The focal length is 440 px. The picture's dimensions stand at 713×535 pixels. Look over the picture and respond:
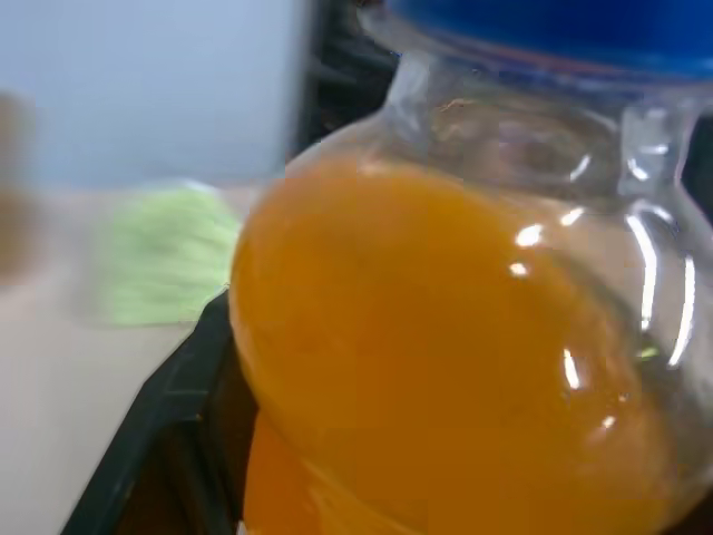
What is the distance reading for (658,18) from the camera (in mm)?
74

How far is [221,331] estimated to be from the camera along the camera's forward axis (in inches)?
2.60

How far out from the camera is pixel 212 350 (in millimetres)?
63

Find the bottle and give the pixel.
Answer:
(447,334)

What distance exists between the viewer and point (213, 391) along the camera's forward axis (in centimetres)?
5.9

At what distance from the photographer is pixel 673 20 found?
0.247 ft
